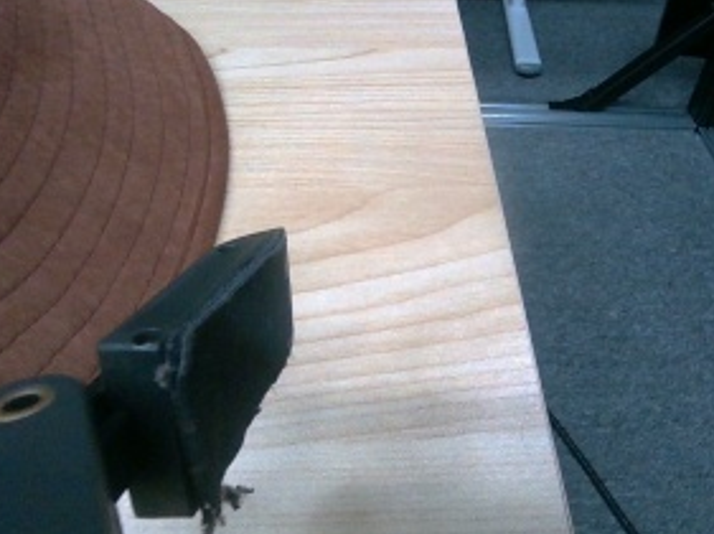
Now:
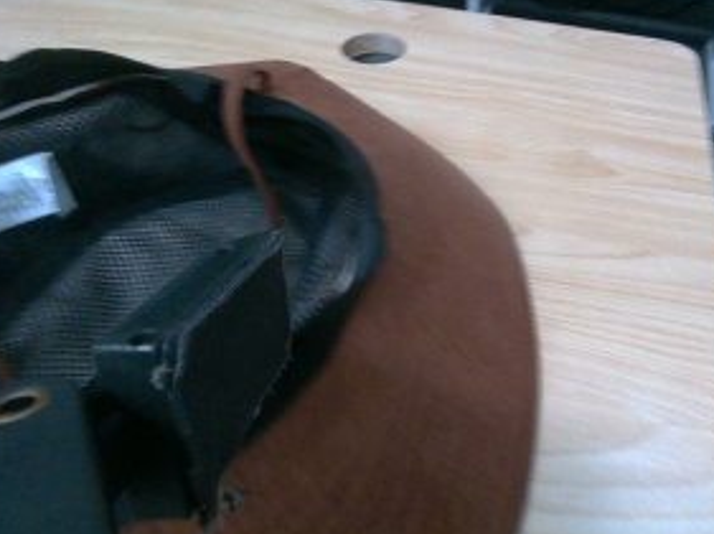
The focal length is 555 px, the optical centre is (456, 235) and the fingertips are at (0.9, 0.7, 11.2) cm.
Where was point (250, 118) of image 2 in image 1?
out of view
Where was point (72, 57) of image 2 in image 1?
out of view
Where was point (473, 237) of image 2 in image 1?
[133, 44]
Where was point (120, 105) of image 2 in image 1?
out of view
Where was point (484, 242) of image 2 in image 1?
[151, 50]
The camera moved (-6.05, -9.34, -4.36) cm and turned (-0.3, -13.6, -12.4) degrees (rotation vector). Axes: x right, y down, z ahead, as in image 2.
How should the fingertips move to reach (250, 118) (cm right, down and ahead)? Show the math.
Match in image 1: out of view, so can't triangulate
Depth ~ 22.8 cm
Right of the camera = (x - centre x) * depth / focal length = (250 - 456) * 22.8 / 555 = -8.5 cm
Down from the camera = (y - centre y) * depth / focal length = (118 - 235) * 22.8 / 555 = -4.8 cm
From the fingertips = (right, down, depth) - fingertips = (-8.5, -4.8, 22.8) - (0.9, 0.7, 11.2) = (-9.4, -5.5, 11.6) cm
Would closing now pinch that exact spot? no
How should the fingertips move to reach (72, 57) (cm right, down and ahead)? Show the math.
Match in image 1: out of view, so can't triangulate
Depth ~ 23.2 cm
Right of the camera ~ -16.3 cm
Down from the camera ~ -7.6 cm
From the fingertips = (right, down, depth) - fingertips = (-16.3, -7.6, 23.2) - (0.9, 0.7, 11.2) = (-17.2, -8.3, 12.0) cm
Would closing now pinch that exact spot? no
